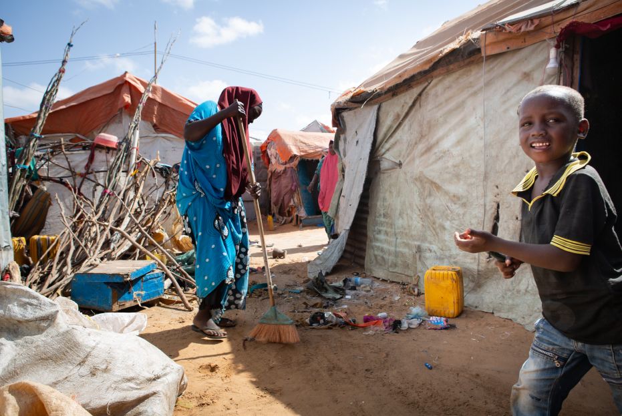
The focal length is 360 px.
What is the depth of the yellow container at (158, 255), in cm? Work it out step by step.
Edges: (139, 256), (167, 262)
True size: about 39.9 cm
Size in the image = sqrt((167 - 139)^2 + (262 - 256)^2) = 29 px
Depth = focal length * true size / size in the image = 360 * 39.9 / 29 = 495.3 cm
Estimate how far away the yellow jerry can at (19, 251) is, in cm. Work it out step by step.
Edges: (18, 237), (21, 265)
True size: about 34.8 cm
Size in the image = sqrt((21 - 18)^2 + (265 - 237)^2) = 28 px
Depth = focal length * true size / size in the image = 360 * 34.8 / 28 = 447.4 cm
